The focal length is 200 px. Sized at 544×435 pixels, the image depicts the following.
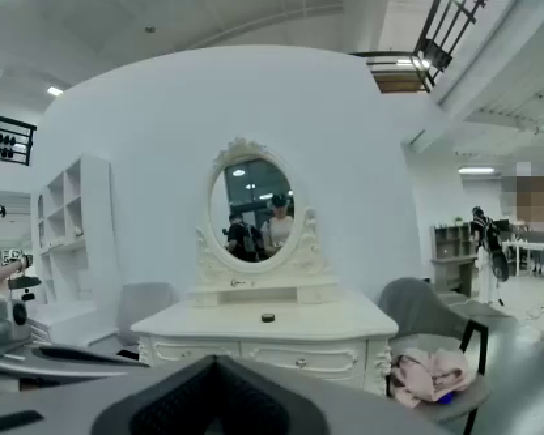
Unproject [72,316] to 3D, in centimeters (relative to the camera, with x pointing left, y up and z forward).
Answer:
(118.3, -56.1, 69.3)

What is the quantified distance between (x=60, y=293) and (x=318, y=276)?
6.626 feet

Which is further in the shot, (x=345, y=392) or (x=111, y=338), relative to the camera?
(x=111, y=338)

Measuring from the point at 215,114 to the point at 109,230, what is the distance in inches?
43.33

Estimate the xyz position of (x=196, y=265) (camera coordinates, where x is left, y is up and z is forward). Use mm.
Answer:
(426, -273, 1046)

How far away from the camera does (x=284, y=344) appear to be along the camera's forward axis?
1.712ft

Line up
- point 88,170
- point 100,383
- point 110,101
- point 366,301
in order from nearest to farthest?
point 100,383 < point 366,301 < point 88,170 < point 110,101

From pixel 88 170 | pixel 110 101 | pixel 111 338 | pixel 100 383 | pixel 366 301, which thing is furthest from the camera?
pixel 110 101

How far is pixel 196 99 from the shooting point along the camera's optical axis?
3.905 ft

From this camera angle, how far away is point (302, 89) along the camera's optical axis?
1.100 metres

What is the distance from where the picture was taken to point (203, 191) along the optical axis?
1040 millimetres

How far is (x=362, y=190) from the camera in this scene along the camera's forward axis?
99.3 cm

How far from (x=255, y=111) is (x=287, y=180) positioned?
1.505 feet

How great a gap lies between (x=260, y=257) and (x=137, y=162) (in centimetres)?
109.8

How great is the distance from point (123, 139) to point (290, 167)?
1.306m

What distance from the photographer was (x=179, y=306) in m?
0.885

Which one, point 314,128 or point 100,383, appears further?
point 314,128

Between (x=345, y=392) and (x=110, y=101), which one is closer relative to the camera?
(x=345, y=392)

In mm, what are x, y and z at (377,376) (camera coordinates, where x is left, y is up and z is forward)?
(-368, -472, 491)

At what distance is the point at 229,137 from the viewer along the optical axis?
3.670 feet

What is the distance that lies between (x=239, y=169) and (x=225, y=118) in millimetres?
350

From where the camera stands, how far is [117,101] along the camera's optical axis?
1339 millimetres

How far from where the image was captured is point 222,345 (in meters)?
0.560
